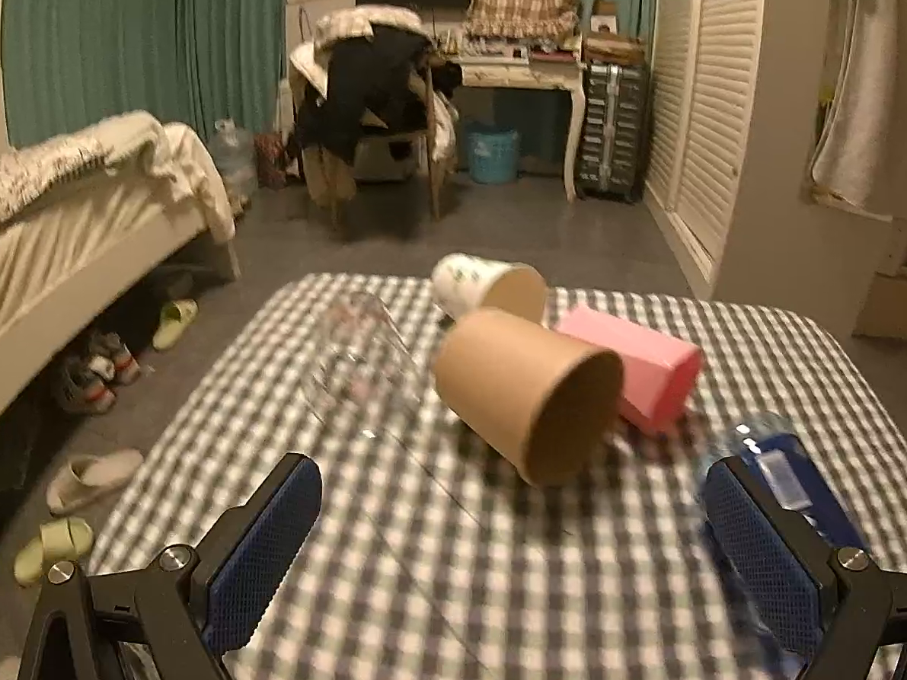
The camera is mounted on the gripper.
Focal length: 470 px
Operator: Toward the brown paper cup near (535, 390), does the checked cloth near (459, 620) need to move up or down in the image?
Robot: up
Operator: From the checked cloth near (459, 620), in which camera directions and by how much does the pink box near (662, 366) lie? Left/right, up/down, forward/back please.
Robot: 118mm to the right / 116mm up / 85mm forward
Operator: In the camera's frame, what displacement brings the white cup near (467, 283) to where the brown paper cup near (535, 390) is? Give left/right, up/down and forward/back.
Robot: 46mm to the right / 64mm down / 132mm back
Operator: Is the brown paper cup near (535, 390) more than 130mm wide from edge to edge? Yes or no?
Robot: no
